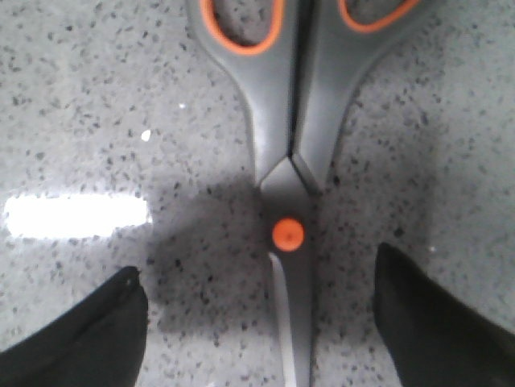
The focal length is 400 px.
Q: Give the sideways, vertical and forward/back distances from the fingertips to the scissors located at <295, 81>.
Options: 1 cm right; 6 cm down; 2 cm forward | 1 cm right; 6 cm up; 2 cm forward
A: 1 cm right; 6 cm up; 2 cm forward
